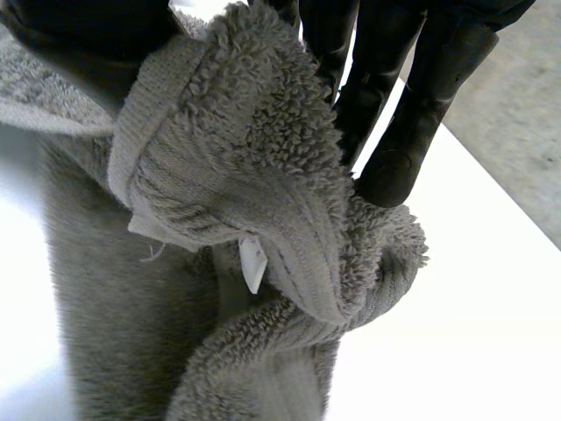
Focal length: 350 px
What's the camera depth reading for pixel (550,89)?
51.5 cm
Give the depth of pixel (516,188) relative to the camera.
56.7 cm
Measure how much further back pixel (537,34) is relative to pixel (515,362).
12.8 cm
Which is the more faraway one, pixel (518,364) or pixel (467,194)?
pixel (467,194)
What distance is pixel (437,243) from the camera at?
42.8 cm
